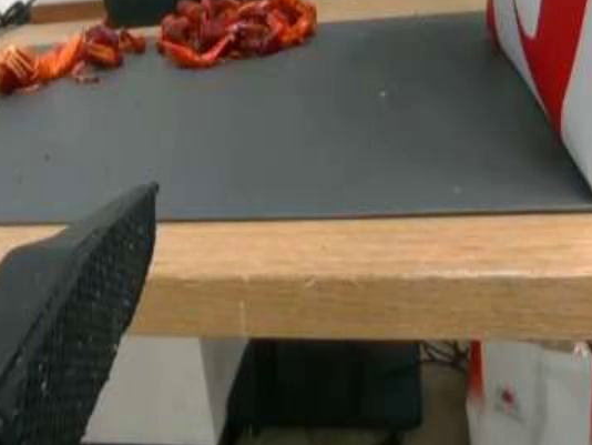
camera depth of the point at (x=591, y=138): 21.4 centimeters.
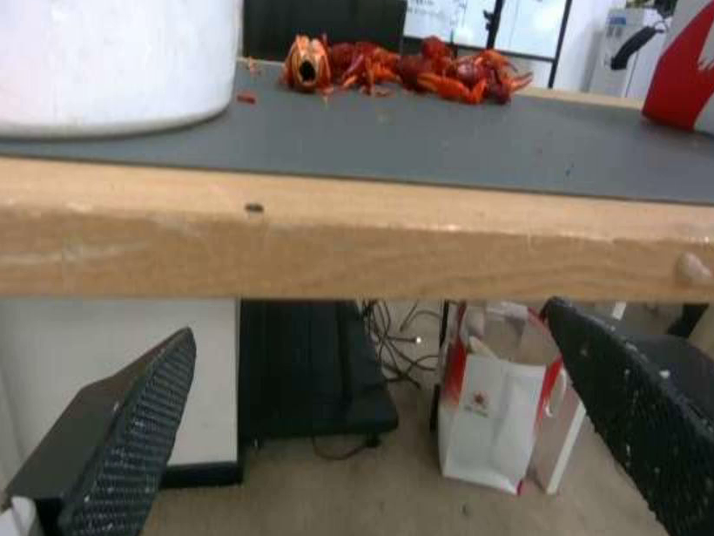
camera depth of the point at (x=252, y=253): 13.3 centimeters.
